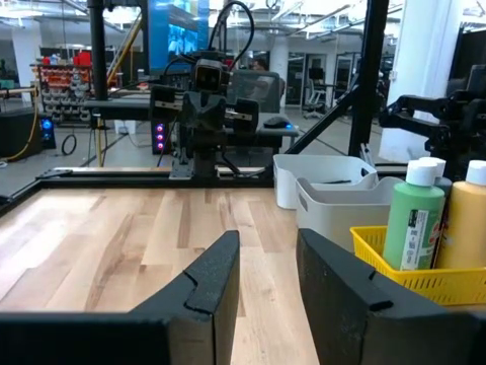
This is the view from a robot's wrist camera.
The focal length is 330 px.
[request] Is the yellow bottle @ (477, 198) to your left, gripper-wise?
(1) Yes
(2) No
[reply] (2)
[request] Give the straight-line distance between the green bottle @ (419, 198) and the tool tip.
(1) 158 millimetres
(2) 284 millimetres
[reply] (2)
[request] Can you tell how far the yellow bottle @ (477, 198) is from the camera?
(1) 180 millimetres
(2) 1238 millimetres
(3) 651 millimetres
(4) 342 millimetres
[reply] (4)
